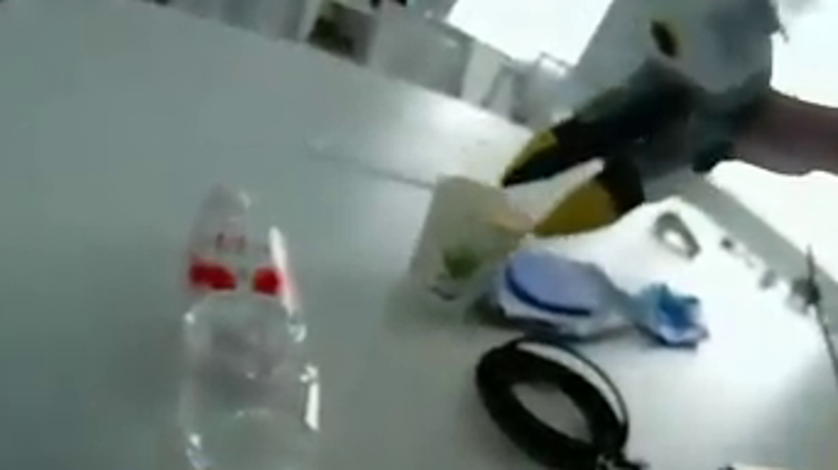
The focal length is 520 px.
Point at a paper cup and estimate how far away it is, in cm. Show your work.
Location: (474, 228)
Edges: (429, 213), (494, 268)
Apparent size = sqrt((494 - 429)^2 + (268 - 213)^2) = 85 px
Real size ≈ 5.7 cm
Distance = focal length * real size / apparent size = 520 * 5.7 / 85 = 34.9 cm
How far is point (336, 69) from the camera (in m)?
0.911
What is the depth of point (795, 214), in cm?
211.1
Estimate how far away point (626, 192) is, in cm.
28.3
